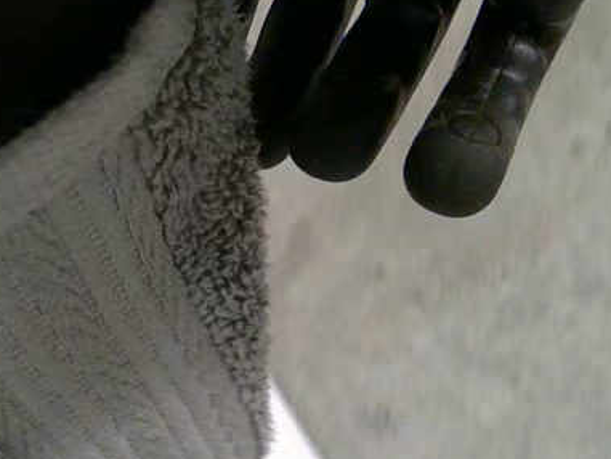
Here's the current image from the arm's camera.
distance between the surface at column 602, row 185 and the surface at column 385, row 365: 245 mm.
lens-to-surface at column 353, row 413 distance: 610 mm.
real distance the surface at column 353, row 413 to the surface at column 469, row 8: 393 mm.
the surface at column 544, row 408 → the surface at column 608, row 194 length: 188 mm.
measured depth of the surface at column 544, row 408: 557 mm.
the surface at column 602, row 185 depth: 549 mm.
